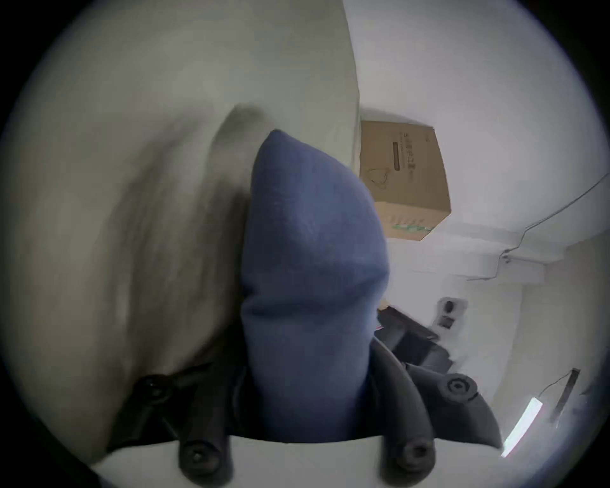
How far does the camera sit from the spot at 399,258?
[a] 187.2 inches
[b] 86.0 inches
=> b
How far does the camera sit from the spot at 387,221?
[a] 78.2 inches
[b] 36.8 inches
=> b
How far does the camera sit from the spot at 453,189?
[a] 46.2 inches
[b] 136.8 inches
[c] 79.5 inches
=> a
How far does the camera sit from the spot at 399,224?
[a] 19.5 inches
[b] 36.6 inches
[c] 128.9 inches
[d] 68.7 inches
=> b
How far does the camera sit from the spot at 437,200?
[a] 18.7 inches
[b] 12.1 inches
[c] 28.8 inches
[d] 7.9 inches
=> c
How far does the camera sit from the spot at 368,94?
[a] 15.2 inches
[b] 28.0 inches
[c] 51.6 inches
[d] 8.3 inches
=> b
Estimate the distance between the camera and the spot at 419,199.
[a] 49.1 inches
[b] 133.1 inches
[c] 29.8 inches
[d] 80.8 inches
=> c
What distance separates the spot at 437,200 from the spot at 453,189?
[a] 18.5 inches
[b] 31.8 inches
[c] 54.8 inches
[d] 94.2 inches
=> b
